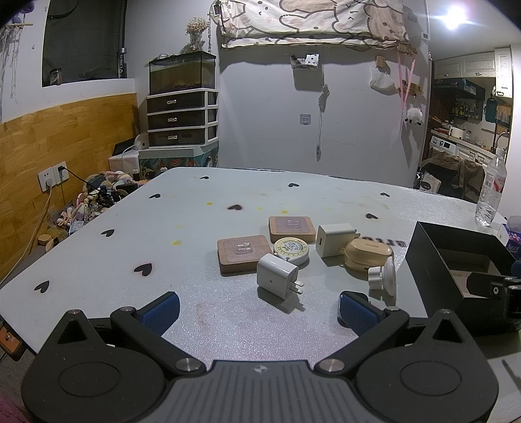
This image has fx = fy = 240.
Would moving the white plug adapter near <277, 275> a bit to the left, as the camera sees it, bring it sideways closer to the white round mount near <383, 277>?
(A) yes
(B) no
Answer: B
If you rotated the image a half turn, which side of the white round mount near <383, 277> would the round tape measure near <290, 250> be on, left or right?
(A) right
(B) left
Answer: A
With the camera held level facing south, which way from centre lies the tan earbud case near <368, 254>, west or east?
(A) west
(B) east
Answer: A
